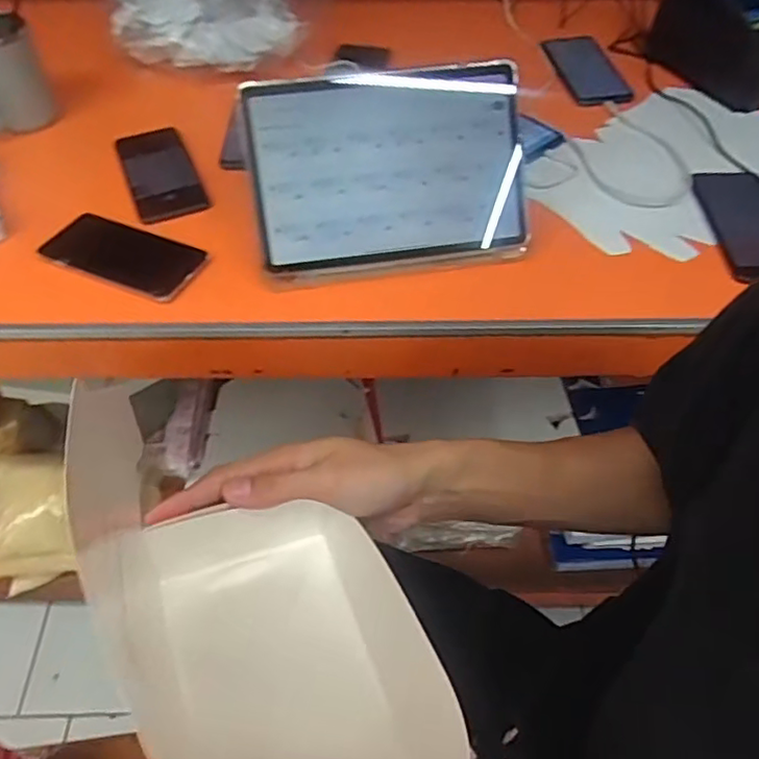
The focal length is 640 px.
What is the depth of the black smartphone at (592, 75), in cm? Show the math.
Opposite edges: (541, 42), (632, 99)
Physical span across the view ~ 14.5 cm
Apparent span = sqrt((632 - 541)**2 + (99 - 42)**2) = 107 px
Distance = focal length * physical span / apparent span = 640 * 14.5 / 107 = 86.7 cm
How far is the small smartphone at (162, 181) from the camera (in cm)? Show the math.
Opposite edges: (147, 132), (176, 217)
Physical span across the view ~ 10.1 cm
Apparent span = sqrt((176 - 147)**2 + (217 - 132)**2) = 90 px
Distance = focal length * physical span / apparent span = 640 * 10.1 / 90 = 71.8 cm
